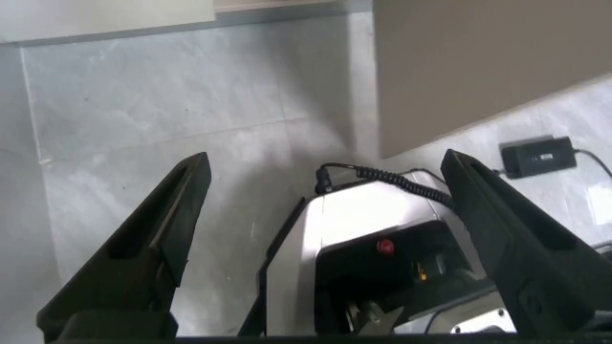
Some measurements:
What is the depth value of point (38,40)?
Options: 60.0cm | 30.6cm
60.0cm
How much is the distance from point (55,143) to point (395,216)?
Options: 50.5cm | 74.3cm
74.3cm
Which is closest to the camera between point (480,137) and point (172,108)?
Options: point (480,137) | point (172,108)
point (172,108)
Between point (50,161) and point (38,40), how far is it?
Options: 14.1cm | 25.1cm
25.1cm
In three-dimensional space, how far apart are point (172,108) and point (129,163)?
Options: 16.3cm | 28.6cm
16.3cm
